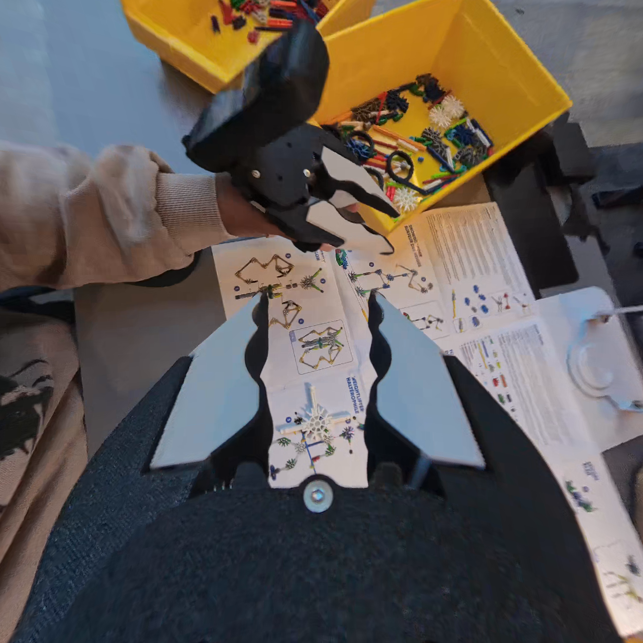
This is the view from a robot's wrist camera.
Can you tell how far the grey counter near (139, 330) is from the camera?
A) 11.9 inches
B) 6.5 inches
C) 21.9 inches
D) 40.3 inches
A

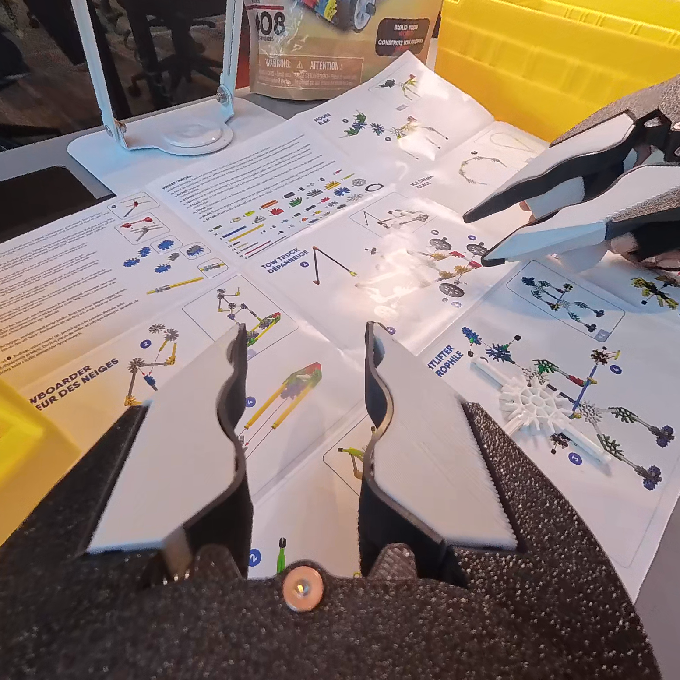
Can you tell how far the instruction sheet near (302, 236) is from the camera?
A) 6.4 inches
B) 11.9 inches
B

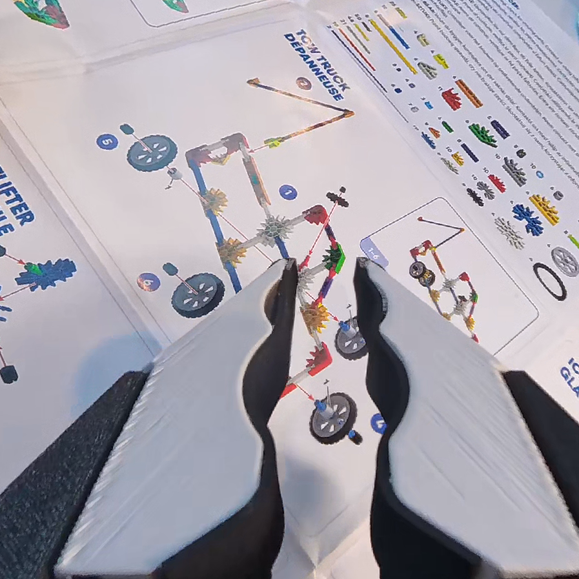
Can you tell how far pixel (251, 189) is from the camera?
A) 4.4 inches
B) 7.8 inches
B

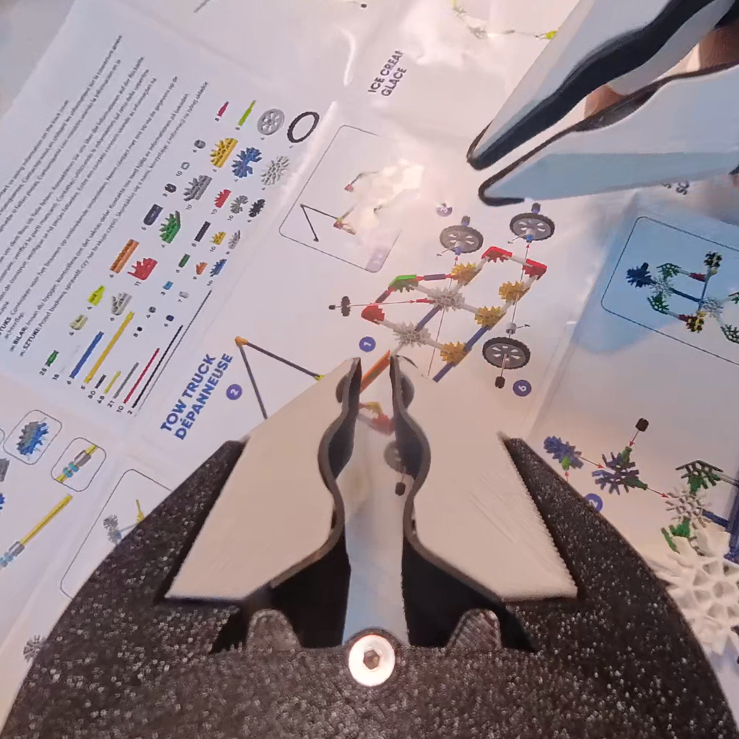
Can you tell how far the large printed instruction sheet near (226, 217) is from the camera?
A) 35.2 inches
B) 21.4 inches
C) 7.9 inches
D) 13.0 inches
C

